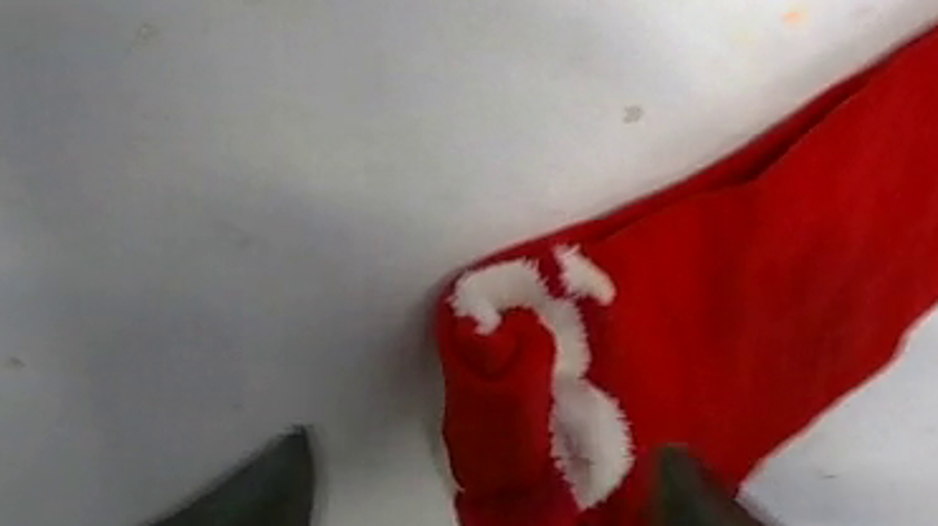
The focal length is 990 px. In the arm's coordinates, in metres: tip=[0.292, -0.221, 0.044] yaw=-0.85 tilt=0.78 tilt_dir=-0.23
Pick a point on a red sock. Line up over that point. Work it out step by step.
Red sock: at (704, 317)
Spot straight below the gripper: (371, 376)
Error right in the image ≈ 0.072 m
Error up in the image ≈ -0.005 m, ignoring height (the point only appears above the landing spot because of the viewpoint)
Image right, in the arm's axes = (cos(yaw), sin(yaw)) = (cos(-0.85), sin(-0.85)) = (0.660, -0.751)
Image up, in the arm's axes = (-sin(yaw), cos(yaw)) = (0.751, 0.660)
Move = error right × image right + error up × image up = 0.072 × (0.660, -0.751) + (-0.005) × (0.751, 0.660) = (0.044, -0.057) m
Target = tip + move = (0.292, -0.221) + (0.044, -0.057) = (0.336, -0.278) m
Distance to move = √(0.044² + (-0.057)²) = 0.072 m
Lined up to begin with (within 0.02 m)? 0.072 ≥ 0.02, so no
